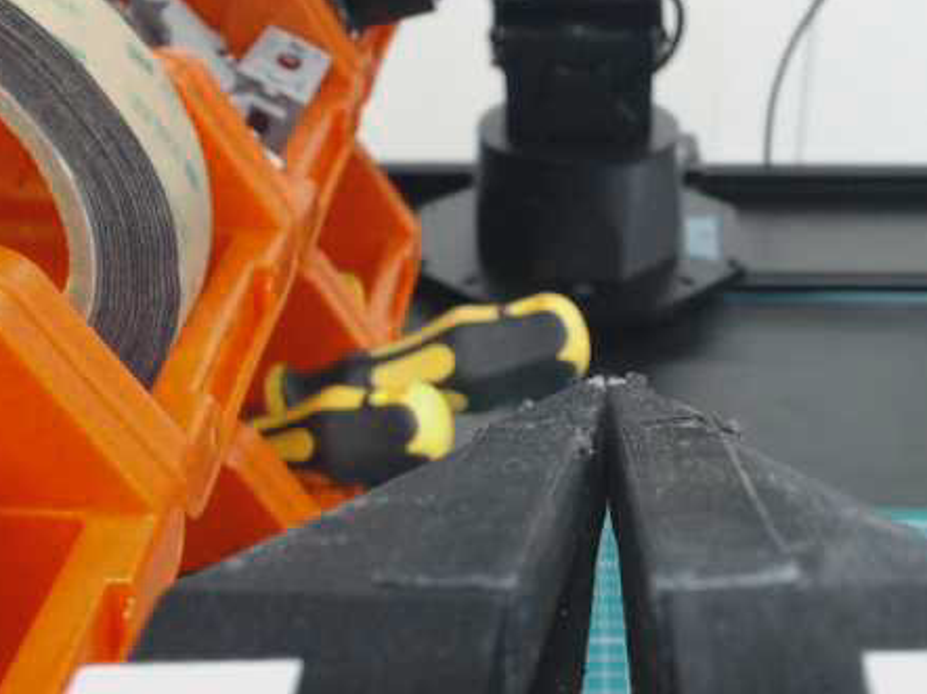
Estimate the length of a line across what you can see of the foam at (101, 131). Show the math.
True span ≈ 2.9 cm
Edge pixels: (34, 161), (177, 99)
Apparent span = √((177 − 34)² + (161 − 99)²) = 156 px
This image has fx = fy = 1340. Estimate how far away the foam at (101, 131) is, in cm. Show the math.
Distance from the camera = focal length × true span ÷ apparent span = 1340 × 2.9 ÷ 156 = 24.9 cm
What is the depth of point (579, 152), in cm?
75.3
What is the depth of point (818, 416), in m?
0.70
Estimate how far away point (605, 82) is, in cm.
74.2
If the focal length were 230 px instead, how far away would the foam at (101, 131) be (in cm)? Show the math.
Distance from the camera = focal length × true span ÷ apparent span = 230 × 2.9 ÷ 156 = 4.3 cm
